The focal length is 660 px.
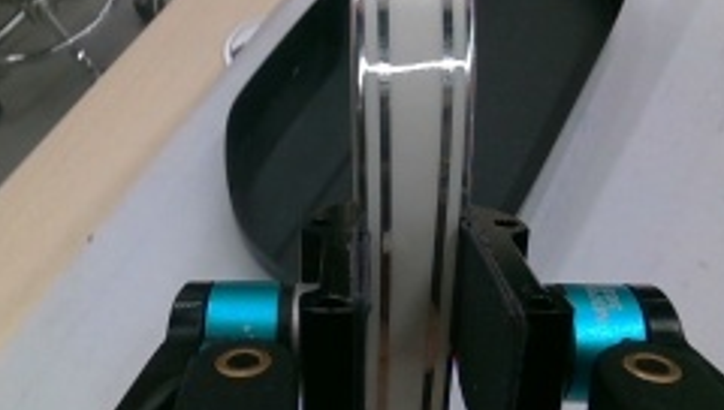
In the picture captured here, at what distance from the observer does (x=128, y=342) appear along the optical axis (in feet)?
1.003

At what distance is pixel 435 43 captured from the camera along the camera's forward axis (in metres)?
0.088

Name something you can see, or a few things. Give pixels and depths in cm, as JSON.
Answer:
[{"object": "polished metal key clip", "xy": [408, 191], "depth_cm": 9.1}, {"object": "tray", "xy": [288, 152], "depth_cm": 35.5}]

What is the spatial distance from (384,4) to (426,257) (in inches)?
1.38

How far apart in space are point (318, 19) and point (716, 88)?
0.226 meters

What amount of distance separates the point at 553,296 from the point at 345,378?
2.7cm

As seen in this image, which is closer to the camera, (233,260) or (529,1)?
(233,260)

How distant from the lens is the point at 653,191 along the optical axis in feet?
1.113

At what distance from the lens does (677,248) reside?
0.323 meters

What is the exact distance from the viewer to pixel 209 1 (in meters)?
0.451

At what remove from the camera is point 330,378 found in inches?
3.19

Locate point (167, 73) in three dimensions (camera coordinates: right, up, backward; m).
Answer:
(-0.124, 0.083, -0.417)

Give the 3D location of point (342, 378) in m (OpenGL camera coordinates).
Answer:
(-0.003, -0.022, -0.081)

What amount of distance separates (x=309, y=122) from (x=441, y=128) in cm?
28.0

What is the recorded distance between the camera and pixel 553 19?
401mm

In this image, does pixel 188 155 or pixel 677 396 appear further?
pixel 188 155

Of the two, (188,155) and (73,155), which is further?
(73,155)

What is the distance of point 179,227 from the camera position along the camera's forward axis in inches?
13.28
